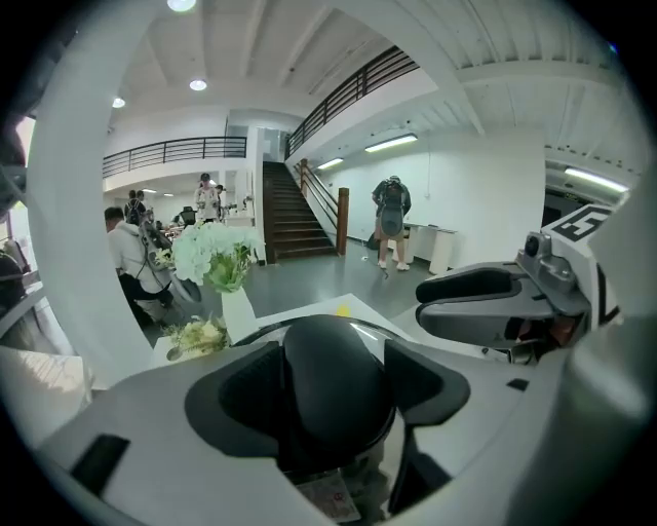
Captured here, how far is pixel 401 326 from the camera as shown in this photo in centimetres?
136.3

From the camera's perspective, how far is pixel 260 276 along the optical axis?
6.524ft

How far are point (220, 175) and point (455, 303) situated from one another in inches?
252.05

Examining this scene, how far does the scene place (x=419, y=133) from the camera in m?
2.191

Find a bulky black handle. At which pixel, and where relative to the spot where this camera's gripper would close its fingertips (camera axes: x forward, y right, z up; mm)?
(338, 380), offset (-26, -4, -19)

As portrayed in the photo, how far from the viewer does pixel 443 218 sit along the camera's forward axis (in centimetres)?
229.5

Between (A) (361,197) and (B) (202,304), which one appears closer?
(B) (202,304)

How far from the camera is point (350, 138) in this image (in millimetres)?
2664

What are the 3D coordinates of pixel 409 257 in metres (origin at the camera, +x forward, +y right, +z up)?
(2.710, 1.441, 0.156)

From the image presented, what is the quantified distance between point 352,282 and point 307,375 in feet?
6.247

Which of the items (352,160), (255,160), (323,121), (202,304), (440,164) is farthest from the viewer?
(352,160)

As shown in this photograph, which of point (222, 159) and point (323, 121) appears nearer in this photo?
point (323, 121)

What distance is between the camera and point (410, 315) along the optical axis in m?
1.414

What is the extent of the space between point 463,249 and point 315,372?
298.8cm

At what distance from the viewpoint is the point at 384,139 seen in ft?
8.862

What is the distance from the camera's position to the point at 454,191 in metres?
2.043

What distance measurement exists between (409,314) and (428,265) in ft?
5.745

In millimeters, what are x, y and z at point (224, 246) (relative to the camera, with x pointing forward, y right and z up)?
(221, -172, 32)
